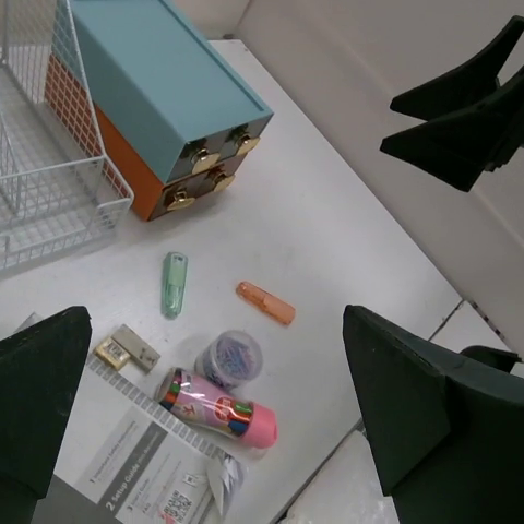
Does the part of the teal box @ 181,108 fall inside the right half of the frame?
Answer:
No
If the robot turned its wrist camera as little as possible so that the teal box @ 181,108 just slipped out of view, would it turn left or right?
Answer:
Right
